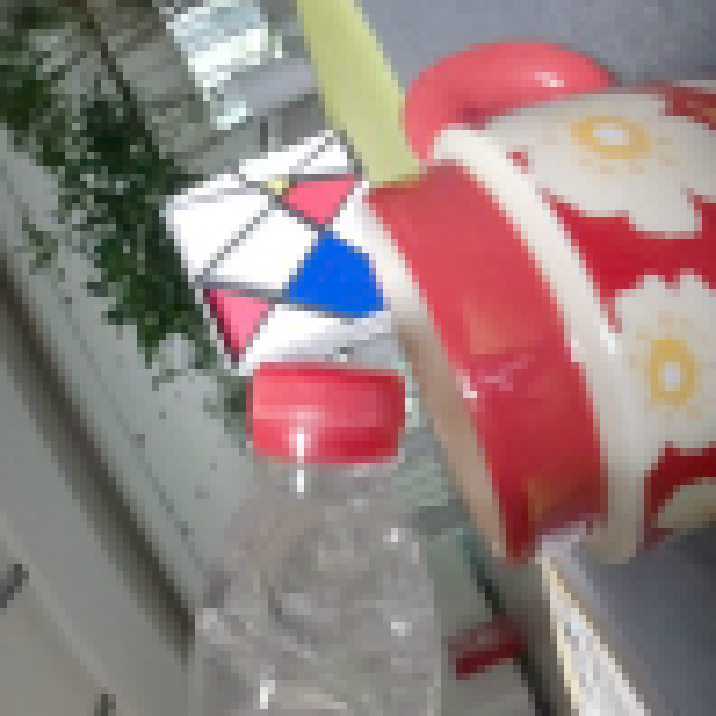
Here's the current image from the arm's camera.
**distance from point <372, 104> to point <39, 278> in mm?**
6329 millimeters

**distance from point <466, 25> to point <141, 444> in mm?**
7036 millimeters

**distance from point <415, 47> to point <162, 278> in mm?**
3347 millimeters

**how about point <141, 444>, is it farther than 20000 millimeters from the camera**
nope

